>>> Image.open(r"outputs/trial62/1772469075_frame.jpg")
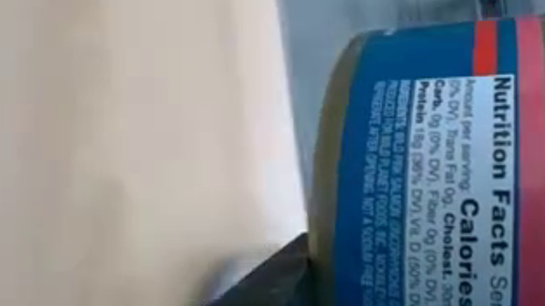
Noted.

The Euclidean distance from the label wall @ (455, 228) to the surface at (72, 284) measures 17 centimeters.
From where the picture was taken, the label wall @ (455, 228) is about 8 centimeters away.
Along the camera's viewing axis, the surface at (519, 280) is 7 centimeters out.
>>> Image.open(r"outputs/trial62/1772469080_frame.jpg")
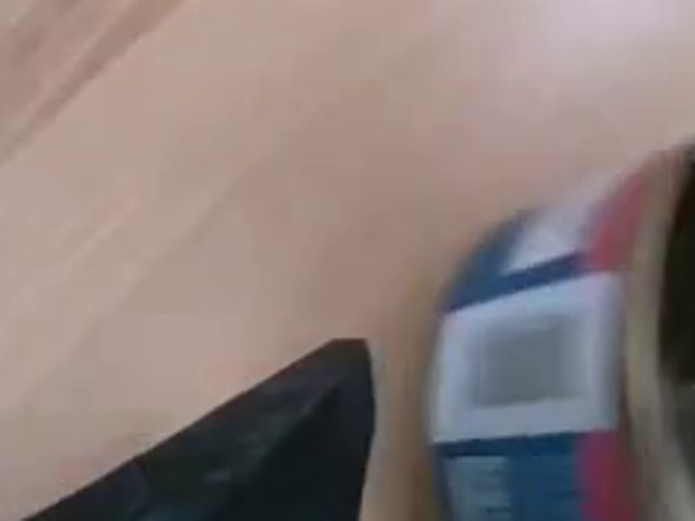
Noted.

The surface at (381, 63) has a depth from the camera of 16 centimeters.
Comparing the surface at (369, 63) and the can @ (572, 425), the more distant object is the surface at (369, 63).
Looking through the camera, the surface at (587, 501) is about 12 centimeters away.
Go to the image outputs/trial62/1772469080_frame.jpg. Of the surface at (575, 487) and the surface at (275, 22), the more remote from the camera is the surface at (275, 22).
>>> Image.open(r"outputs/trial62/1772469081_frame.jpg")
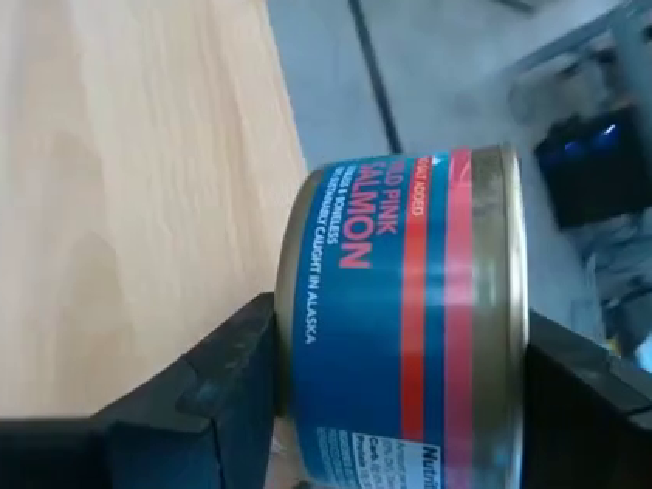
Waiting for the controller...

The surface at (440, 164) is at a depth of 10 centimeters.
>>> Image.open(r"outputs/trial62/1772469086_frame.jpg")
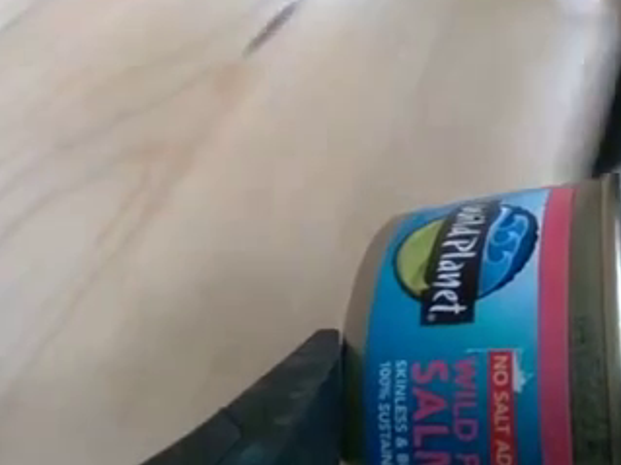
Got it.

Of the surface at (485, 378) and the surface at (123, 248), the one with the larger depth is the surface at (123, 248).
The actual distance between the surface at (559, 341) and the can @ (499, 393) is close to 1 centimeter.
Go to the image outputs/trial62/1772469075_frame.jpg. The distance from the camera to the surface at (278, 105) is 33 centimeters.
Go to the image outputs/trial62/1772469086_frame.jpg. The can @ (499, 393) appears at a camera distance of 8 centimeters.
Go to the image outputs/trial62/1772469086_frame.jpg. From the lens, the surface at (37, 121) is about 13 centimeters away.
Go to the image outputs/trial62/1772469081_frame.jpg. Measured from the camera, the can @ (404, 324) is 8 centimeters away.
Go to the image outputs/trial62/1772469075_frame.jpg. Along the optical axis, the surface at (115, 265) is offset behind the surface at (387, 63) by 14 centimeters.
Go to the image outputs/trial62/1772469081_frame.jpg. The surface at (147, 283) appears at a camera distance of 23 centimeters.
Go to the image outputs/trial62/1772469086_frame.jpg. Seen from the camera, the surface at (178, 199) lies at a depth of 15 centimeters.
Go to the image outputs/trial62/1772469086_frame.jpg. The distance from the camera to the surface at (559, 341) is 8 centimeters.
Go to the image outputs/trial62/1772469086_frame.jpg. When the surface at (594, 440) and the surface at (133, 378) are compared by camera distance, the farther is the surface at (133, 378).
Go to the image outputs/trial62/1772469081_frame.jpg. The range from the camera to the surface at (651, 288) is 260 centimeters.
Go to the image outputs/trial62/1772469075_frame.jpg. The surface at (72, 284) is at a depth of 21 centimeters.
